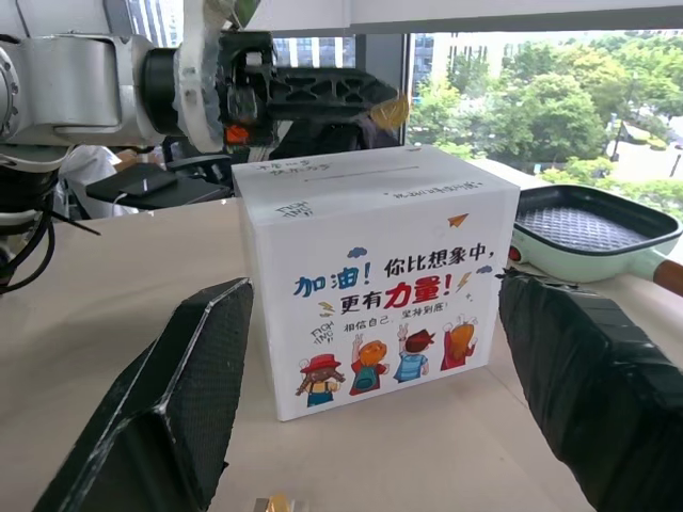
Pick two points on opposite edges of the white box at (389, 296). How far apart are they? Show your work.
True size: about 18.3 cm
Edges: (372, 150), (400, 388)
Size in the image = sqrt((400 - 372)^2 + (388 - 150)^2) = 240 px
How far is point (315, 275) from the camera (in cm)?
24.1
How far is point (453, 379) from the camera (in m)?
0.318
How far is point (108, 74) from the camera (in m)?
0.236
